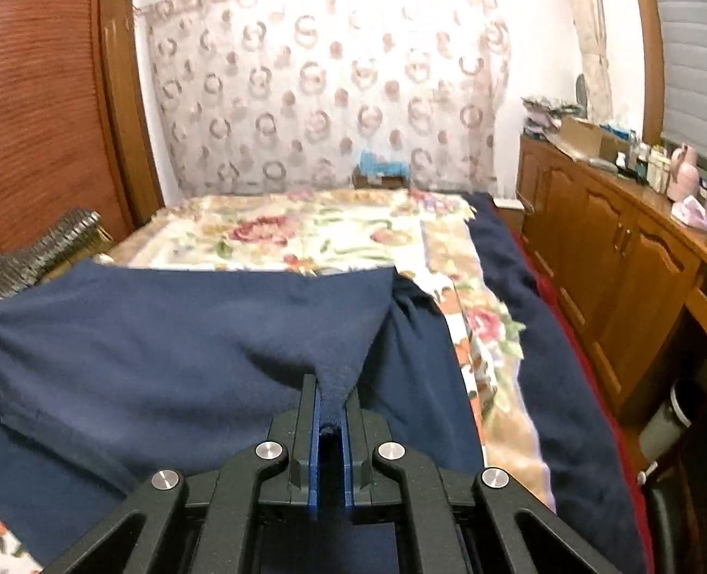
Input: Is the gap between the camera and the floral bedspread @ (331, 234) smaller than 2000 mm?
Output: yes
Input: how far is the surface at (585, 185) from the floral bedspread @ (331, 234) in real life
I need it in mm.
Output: 1120
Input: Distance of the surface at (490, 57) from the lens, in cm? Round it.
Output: 151
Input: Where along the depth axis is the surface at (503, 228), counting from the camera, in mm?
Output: 1146
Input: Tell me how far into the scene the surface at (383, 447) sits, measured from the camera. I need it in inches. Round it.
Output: 3
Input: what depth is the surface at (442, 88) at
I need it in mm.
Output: 1652
